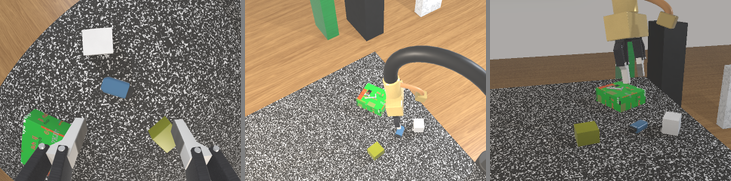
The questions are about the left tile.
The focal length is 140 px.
- Distance of the block @ (x=97, y=41) relative to the box @ (x=40, y=132)?
- Approximately 6.3 inches.
- I want the one farther from the camera, the box @ (x=40, y=132) or the spot at (x=85, y=149).
- My answer is the spot at (x=85, y=149).
- How far from the camera would you say the plug @ (x=117, y=88) is?
- It's roughly 8.4 inches from the lens.
- Calculate the distance from the plug @ (x=117, y=88) to the spot at (x=53, y=137).
- Roughly 4.9 inches.
- How far back from the lens is the block @ (x=97, y=41)?
- Somewhere near 7.0 inches.
- How far back from the lens is the spot at (x=143, y=133)?
- 9.9 inches, roughly.
- Using depth, how far is the spot at (x=44, y=23) from the spot at (x=192, y=15)?
- It's about 36.8 inches.
